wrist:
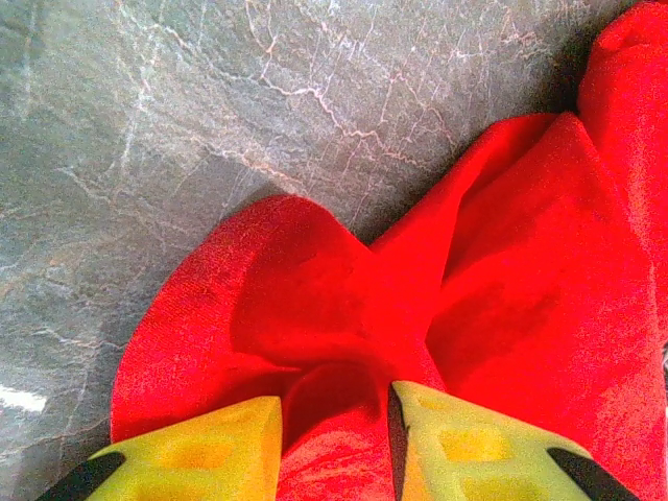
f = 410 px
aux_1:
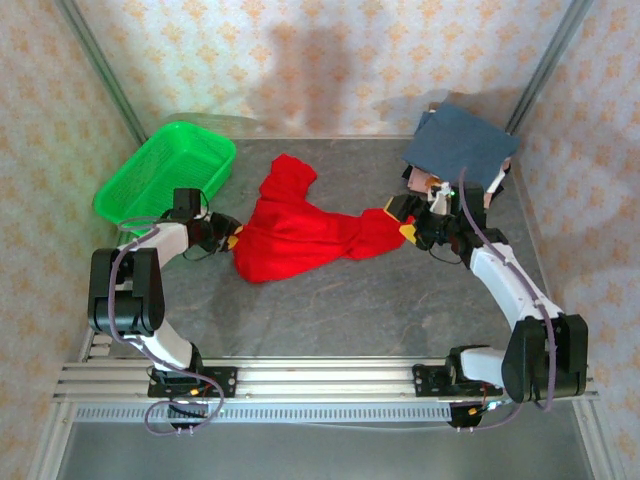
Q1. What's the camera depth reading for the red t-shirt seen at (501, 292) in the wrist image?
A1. Approximately 13.1cm.

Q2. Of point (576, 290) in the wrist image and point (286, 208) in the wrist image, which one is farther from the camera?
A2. point (576, 290) in the wrist image

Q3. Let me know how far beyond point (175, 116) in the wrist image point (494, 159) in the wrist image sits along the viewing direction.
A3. Approximately 6.6cm.

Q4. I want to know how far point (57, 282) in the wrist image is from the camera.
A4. About 8.8cm.

